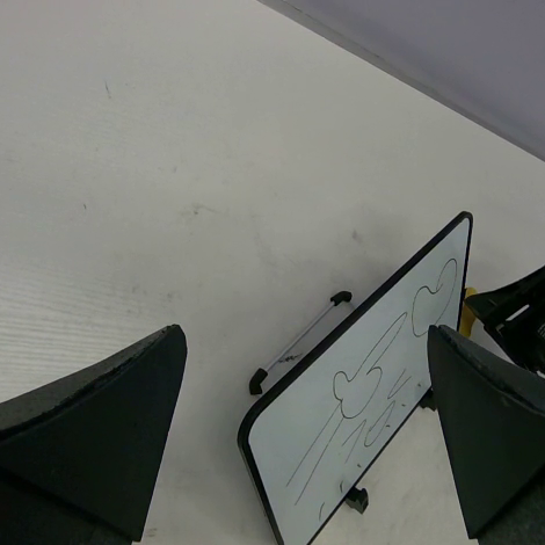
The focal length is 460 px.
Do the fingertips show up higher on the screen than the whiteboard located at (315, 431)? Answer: Yes.
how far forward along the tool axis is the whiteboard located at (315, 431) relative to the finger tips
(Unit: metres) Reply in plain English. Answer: Measured along the approach axis, the fingertips are short of the whiteboard located at (315, 431) by 0.046 metres.
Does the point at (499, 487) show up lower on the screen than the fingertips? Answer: Yes.
